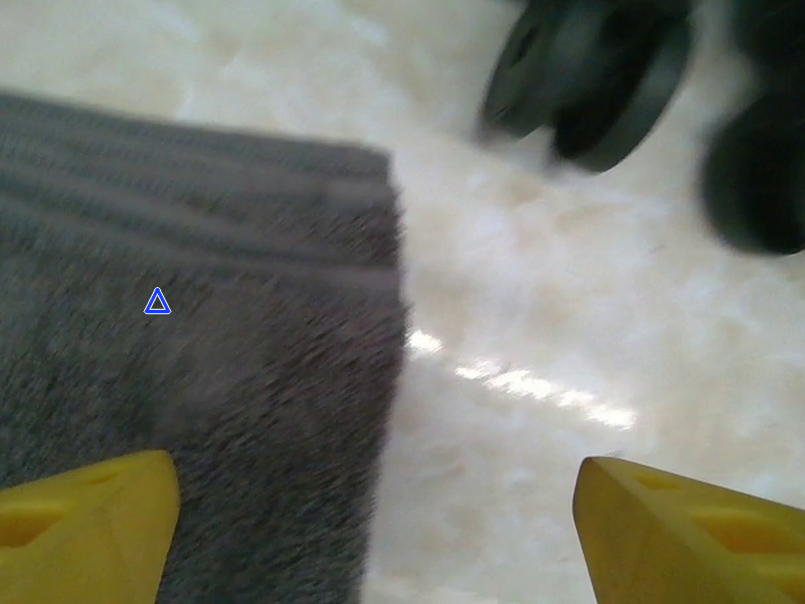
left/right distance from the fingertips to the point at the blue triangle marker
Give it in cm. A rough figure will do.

7 centimeters left

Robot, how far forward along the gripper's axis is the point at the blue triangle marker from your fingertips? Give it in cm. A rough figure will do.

8 centimeters

